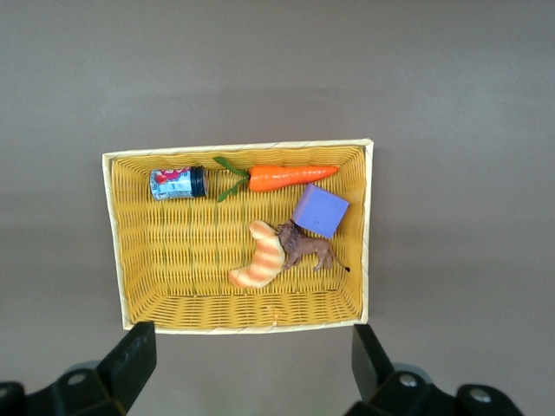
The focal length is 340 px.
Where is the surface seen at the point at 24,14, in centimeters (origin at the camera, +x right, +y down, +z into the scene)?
(-38.3, -29.3, 50.2)

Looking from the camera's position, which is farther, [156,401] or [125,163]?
[156,401]

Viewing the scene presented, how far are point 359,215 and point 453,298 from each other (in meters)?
0.26

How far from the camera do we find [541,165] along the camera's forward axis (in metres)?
0.56

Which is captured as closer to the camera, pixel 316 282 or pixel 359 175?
pixel 359 175

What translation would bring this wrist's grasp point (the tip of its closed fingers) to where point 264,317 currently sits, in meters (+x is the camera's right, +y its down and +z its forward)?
(-0.013, 0.116, 0.379)

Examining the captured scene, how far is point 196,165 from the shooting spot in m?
0.52

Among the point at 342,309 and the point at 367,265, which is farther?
the point at 342,309

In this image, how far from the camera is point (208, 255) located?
1.861 feet

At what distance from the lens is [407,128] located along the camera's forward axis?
54.2 cm

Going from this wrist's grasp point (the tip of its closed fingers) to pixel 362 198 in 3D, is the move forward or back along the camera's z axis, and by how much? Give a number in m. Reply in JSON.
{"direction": "forward", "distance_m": 0.334}

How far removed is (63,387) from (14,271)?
24.01 inches

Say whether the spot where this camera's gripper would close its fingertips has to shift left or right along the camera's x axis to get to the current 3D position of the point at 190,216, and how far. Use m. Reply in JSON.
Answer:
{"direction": "left", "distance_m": 0.137}

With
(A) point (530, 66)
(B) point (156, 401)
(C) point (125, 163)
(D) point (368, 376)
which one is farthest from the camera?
(B) point (156, 401)

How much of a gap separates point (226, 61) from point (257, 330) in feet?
1.39

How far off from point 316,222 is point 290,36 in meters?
0.29

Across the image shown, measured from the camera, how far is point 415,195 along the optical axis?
56.1 centimetres

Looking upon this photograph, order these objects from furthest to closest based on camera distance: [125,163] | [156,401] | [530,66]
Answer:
[156,401] → [530,66] → [125,163]

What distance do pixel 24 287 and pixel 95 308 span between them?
125 millimetres

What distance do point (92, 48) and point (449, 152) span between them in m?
0.59

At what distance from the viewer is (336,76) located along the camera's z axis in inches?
20.71

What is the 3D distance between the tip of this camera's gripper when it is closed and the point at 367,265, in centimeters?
37.3

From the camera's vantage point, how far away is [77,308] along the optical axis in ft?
1.91

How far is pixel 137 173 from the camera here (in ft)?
1.71

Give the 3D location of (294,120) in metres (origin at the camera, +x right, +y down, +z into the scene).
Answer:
(0.023, -0.141, 0.536)

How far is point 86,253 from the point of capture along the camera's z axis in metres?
0.56

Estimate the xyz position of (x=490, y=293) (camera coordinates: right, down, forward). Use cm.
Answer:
(37.6, 15.0, 59.3)
